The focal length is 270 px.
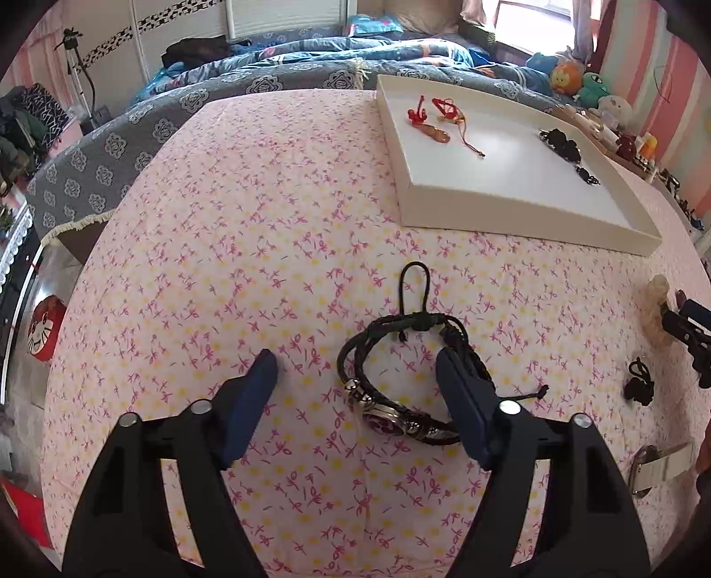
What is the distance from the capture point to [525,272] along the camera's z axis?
158mm

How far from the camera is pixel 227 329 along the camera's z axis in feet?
0.426

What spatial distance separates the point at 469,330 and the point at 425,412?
0.050 m

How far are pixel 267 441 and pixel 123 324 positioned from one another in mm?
116

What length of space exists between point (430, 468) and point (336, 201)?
0.167 m

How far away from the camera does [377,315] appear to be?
0.454 ft

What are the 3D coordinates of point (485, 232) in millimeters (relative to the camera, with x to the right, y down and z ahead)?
(90, -35, 174)

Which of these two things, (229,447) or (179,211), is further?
(179,211)

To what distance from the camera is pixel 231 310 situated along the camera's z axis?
0.445 ft

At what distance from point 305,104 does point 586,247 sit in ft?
1.109

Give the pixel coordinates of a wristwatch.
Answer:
(658,463)

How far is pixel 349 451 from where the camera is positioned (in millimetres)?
103

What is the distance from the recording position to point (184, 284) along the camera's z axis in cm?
14.2

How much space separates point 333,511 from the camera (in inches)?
3.43

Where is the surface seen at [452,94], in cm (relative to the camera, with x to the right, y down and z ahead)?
(12.6, -24.4, 27.8)

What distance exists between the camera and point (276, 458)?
0.099 m

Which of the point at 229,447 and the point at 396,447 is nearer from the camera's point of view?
the point at 229,447

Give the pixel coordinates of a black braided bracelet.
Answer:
(378, 351)

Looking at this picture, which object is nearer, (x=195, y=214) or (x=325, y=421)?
(x=325, y=421)

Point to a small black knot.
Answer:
(639, 385)
